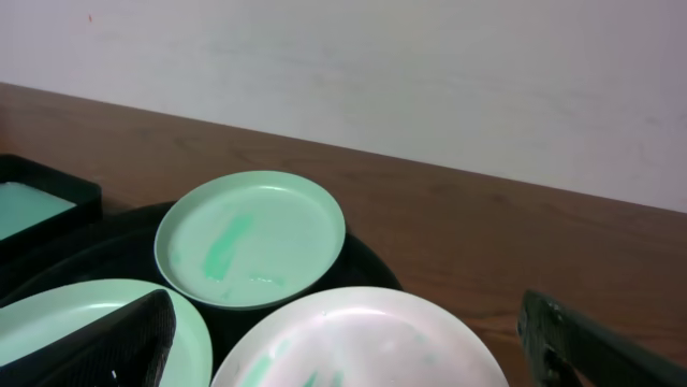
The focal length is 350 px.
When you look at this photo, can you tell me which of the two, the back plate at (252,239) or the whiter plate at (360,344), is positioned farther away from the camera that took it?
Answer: Probably the back plate.
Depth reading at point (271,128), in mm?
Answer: Around 646mm.
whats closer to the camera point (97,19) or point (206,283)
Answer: That's point (206,283).
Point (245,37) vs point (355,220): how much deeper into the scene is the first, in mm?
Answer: The gap is 166mm.
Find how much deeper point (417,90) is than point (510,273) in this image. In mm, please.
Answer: That's about 184mm.
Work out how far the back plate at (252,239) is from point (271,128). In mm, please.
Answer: roughly 338mm
